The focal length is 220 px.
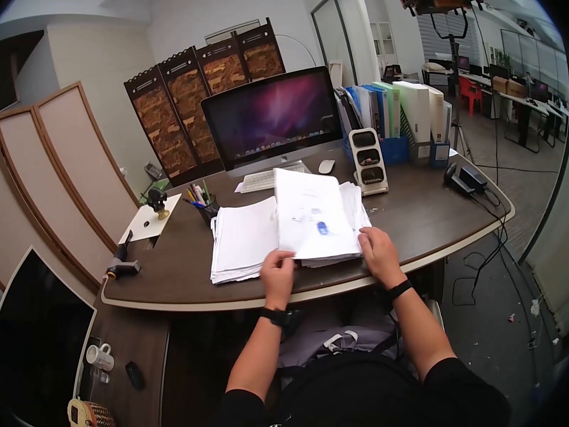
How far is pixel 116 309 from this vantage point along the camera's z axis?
63.7 centimetres

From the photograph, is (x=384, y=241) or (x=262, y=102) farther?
(x=262, y=102)

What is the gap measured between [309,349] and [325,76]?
0.939 metres

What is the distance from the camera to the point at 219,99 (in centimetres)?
73.5

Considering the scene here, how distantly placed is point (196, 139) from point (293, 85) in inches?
85.27

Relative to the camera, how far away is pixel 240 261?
0.624 m

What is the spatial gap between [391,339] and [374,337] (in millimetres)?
50

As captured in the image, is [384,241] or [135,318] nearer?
[384,241]

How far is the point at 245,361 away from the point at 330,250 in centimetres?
33.2

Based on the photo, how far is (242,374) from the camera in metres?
0.352

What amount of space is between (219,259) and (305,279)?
269 millimetres

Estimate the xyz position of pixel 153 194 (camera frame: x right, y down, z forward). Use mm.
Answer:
(-606, -85, 885)

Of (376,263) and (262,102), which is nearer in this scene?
(376,263)

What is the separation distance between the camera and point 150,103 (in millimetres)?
2078

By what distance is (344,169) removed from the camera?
3.101ft

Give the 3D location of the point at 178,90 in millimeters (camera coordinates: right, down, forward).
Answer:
(-1248, -1470, 2089)

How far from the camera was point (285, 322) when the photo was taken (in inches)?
18.15

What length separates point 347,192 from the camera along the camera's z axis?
0.733 m

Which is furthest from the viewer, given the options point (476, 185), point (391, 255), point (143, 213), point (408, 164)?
point (143, 213)

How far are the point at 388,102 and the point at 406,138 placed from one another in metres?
0.189

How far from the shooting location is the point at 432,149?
724 mm

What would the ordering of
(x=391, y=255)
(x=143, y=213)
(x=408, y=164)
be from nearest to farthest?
1. (x=391, y=255)
2. (x=408, y=164)
3. (x=143, y=213)

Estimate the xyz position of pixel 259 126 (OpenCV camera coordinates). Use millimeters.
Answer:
(-95, -344, 814)
